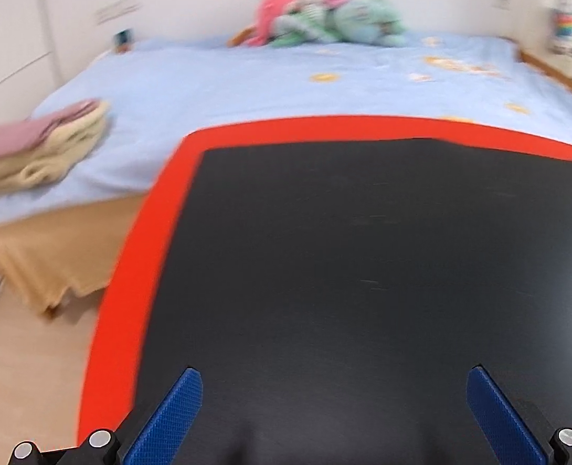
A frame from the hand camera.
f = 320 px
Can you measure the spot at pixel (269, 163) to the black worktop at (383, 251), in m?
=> 0.166 m
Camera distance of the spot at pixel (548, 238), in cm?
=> 23.8 cm
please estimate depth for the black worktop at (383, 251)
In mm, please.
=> 242 mm
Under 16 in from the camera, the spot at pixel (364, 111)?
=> No
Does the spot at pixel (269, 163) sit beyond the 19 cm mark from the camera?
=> Yes
